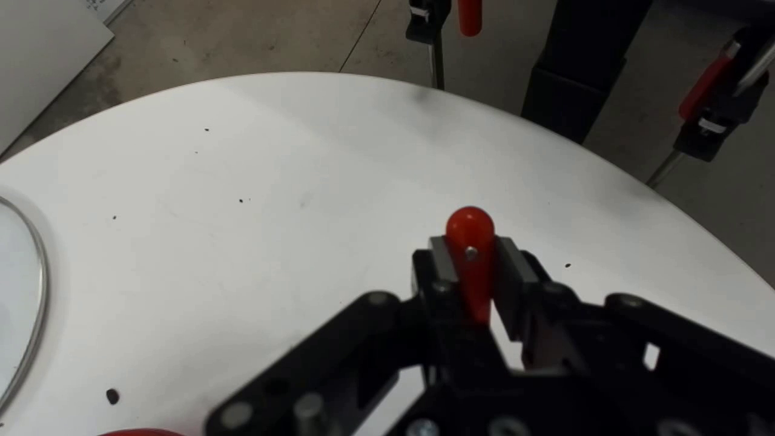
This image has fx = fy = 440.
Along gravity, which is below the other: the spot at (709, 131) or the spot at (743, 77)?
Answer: The spot at (709, 131).
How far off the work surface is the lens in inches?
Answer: 12.7 inches.
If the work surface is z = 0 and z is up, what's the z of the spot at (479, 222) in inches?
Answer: 6.6 inches.
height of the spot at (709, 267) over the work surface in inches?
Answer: 0.0 inches.
